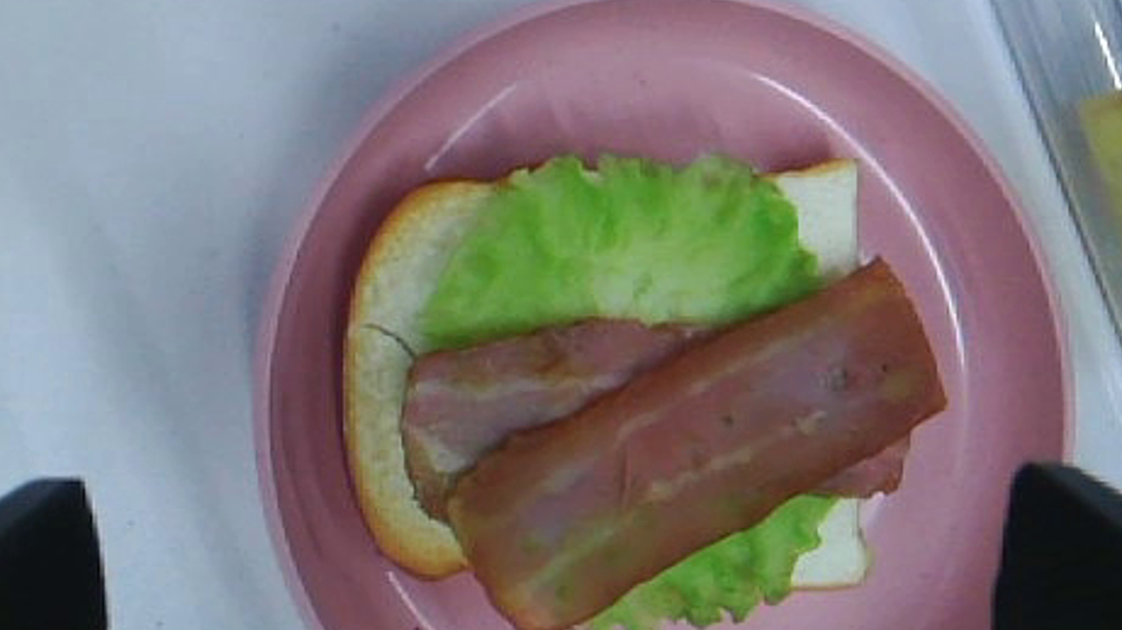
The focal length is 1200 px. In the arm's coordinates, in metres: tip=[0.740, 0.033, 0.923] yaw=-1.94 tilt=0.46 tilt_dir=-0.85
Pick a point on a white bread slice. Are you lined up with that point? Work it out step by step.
White bread slice: at (388, 344)
Spot straight below the gripper: (375, 403)
Offset right in the picture: about 0.002 m
Offset up in the picture: about 0.014 m
Picture right, in the arm's axes = (cos(yaw), sin(yaw)) = (cos(-1.94), sin(-1.94)) = (-0.361, -0.933)
Picture up, in the arm's axes = (-sin(yaw), cos(yaw)) = (0.933, -0.361)
Move = offset right * picture right + offset up * picture up = 0.002 * (-0.361, -0.933) + 0.014 * (0.933, -0.361) = (0.012, -0.007) m
Target = tip + move = (0.740, 0.033) + (0.012, -0.007) = (0.752, 0.026) m
Length of the move = sqrt(0.012^2 + (-0.007)^2) = 0.014 m
Lined up (within 0.02 m)? 0.014 < 0.02, so yes
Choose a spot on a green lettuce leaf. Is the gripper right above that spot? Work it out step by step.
Green lettuce leaf: at (604, 232)
Spot straight below the gripper: (375, 403)
Offset right in the picture: about 0.054 m
Offset up in the picture: about 0.041 m
Picture right, in the arm's axes = (cos(yaw), sin(yaw)) = (cos(-1.94), sin(-1.94)) = (-0.361, -0.933)
Picture up, in the arm's axes = (-sin(yaw), cos(yaw)) = (0.933, -0.361)
Move = offset right * picture right + offset up * picture up = 0.054 * (-0.361, -0.933) + 0.041 * (0.933, -0.361) = (0.019, -0.065) m
Target = tip + move = (0.740, 0.033) + (0.019, -0.065) = (0.759, -0.032) m
Length of the move = sqrt(0.019^2 + (-0.065)^2) = 0.068 m
Lined up (within 0.02 m)? 0.068 >= 0.02, so no
